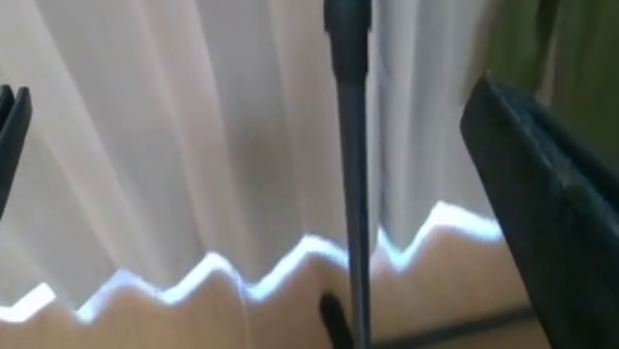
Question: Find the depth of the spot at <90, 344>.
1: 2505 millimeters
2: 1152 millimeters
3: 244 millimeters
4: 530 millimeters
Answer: 2

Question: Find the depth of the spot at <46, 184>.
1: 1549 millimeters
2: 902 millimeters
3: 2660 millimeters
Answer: 2

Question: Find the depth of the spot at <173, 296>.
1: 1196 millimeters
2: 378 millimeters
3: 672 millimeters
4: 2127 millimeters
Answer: 1

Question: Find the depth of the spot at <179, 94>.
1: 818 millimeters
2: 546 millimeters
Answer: 1

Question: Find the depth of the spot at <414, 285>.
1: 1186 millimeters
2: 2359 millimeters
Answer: 1

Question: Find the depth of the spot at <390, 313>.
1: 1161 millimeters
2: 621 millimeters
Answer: 1

